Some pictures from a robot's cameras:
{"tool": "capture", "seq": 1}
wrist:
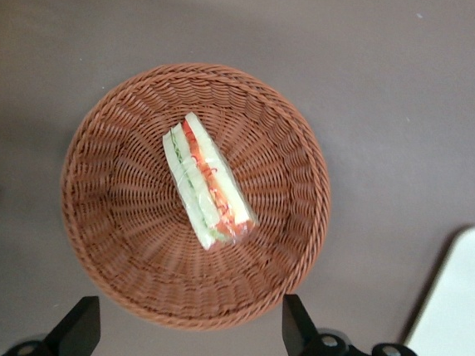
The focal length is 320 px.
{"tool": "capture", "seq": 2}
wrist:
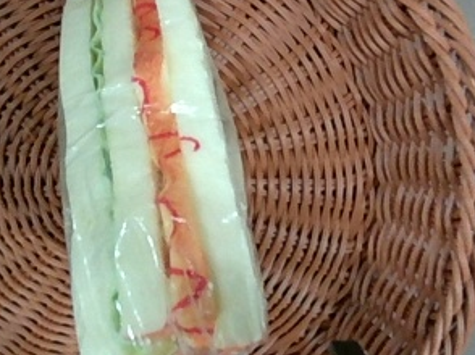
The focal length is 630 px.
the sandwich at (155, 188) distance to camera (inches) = 6.9
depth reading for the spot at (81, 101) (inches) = 7.7
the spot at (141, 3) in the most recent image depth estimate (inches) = 8.3
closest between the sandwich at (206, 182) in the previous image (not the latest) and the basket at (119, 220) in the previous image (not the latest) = sandwich
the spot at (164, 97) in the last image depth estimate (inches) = 7.4
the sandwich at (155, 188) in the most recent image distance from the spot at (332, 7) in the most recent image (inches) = 4.7
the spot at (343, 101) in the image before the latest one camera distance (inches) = 15.2
